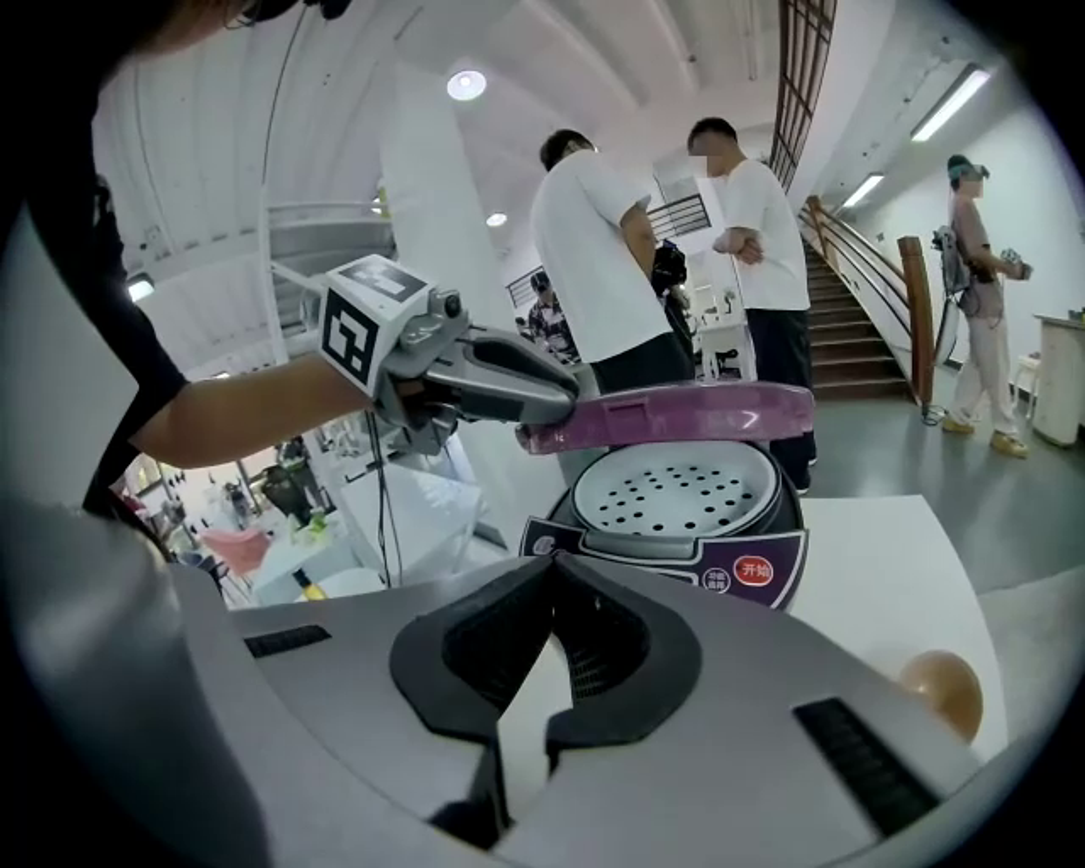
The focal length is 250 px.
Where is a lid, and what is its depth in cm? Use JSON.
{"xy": [690, 411], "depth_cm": 14.7}
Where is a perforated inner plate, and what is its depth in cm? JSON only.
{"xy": [653, 489], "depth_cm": 33.4}
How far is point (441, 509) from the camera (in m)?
1.142
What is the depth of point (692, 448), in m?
0.357
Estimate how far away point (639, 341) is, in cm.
73.0
